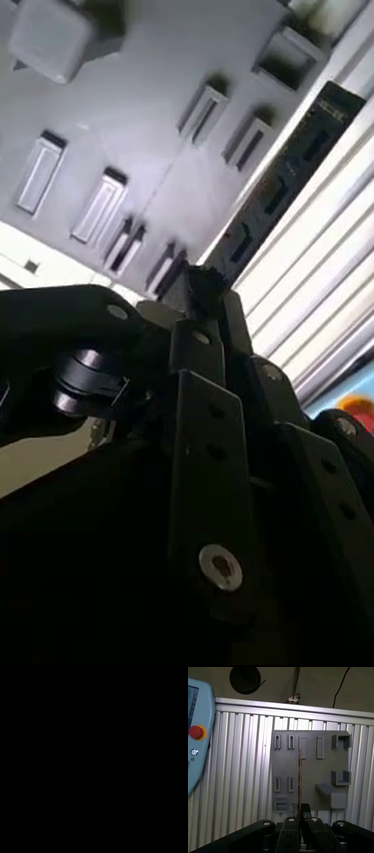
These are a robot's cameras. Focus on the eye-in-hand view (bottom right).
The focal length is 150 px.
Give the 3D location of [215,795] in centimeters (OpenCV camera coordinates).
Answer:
(-17.8, 9.8, 42.1)

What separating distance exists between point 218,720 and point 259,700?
35.50 inches

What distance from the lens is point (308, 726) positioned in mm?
410

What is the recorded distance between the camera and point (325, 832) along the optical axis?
3.68 inches

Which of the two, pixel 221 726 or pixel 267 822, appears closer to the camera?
pixel 267 822

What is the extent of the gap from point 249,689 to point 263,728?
950mm

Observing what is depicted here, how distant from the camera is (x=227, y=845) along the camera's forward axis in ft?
0.275

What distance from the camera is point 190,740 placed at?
1.247 feet

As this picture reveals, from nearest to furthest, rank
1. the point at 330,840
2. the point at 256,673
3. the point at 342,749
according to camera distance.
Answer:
the point at 330,840
the point at 342,749
the point at 256,673

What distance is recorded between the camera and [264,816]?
418mm

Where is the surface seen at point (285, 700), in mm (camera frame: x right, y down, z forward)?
(33, -478, 1226)

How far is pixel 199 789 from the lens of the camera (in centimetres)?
41.8

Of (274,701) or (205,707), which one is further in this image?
(274,701)

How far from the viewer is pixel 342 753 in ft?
1.328

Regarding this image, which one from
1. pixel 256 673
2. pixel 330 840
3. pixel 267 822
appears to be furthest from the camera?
pixel 256 673

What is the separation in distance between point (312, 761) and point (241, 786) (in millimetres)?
203

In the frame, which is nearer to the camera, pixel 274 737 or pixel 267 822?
pixel 267 822

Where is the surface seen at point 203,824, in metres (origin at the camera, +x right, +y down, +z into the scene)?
(-0.211, 0.176, 0.420)

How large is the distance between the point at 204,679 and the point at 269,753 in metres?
1.199

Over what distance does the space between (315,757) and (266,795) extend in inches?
6.59

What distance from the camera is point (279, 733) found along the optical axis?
40.2 cm

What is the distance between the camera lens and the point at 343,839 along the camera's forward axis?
0.109 meters

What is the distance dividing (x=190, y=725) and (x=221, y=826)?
10.79 inches
